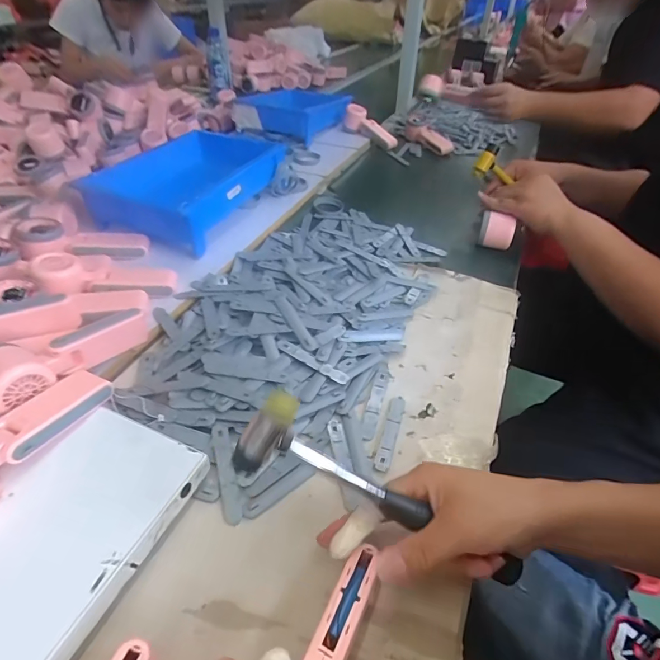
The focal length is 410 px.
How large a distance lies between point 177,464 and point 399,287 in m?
0.386

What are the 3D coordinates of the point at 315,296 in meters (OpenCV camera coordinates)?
(-0.020, -0.045, 0.560)

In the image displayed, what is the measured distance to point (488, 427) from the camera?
43.9 cm

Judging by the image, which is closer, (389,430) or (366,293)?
(389,430)

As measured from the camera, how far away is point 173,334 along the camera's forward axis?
504mm

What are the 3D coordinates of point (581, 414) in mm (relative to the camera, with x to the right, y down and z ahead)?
(397, 133, 651)

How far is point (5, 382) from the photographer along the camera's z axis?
14.43 inches

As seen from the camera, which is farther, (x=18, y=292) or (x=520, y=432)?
(x=520, y=432)

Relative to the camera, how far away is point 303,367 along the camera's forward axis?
466 mm

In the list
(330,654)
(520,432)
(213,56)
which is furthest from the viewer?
(213,56)

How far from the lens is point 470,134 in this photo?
3.638ft

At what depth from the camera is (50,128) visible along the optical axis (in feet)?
2.776

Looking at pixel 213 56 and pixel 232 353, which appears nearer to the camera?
pixel 232 353

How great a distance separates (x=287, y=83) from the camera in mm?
1642

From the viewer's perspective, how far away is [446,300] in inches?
23.53

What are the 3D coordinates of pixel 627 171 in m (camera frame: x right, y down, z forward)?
(0.564, -0.300, 0.782)

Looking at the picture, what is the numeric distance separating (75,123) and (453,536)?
1.109 meters

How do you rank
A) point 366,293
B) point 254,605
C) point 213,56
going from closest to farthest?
point 254,605 → point 366,293 → point 213,56

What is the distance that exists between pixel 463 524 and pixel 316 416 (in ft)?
0.622

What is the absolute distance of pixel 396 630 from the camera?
30.6cm

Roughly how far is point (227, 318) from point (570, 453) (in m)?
0.537

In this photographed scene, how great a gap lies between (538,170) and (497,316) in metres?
0.347

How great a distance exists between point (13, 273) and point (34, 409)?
0.269m
